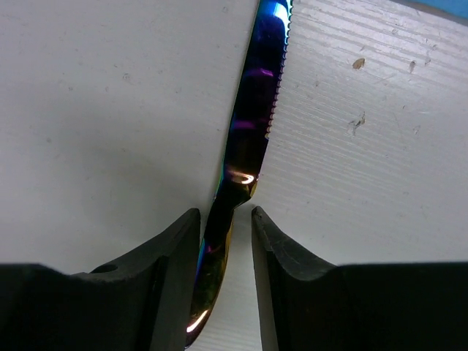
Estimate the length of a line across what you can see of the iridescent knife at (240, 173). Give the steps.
Physical size ≈ 1.9 cm
Opposite edges: (221, 169), (258, 177)
Size in pixels = √((258 - 221)² + (177 - 169)²) = 38 px
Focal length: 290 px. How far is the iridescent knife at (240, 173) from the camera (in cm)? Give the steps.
Depth = focal length · physical size / size in pixels = 290 · 1.9 / 38 = 14.5 cm
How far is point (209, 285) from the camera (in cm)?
15.8
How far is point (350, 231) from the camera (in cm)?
15.2
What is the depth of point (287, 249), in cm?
9.0
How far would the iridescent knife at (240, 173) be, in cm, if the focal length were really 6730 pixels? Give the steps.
Depth = focal length · physical size / size in pixels = 6730 · 1.9 / 38 = 336.5 cm
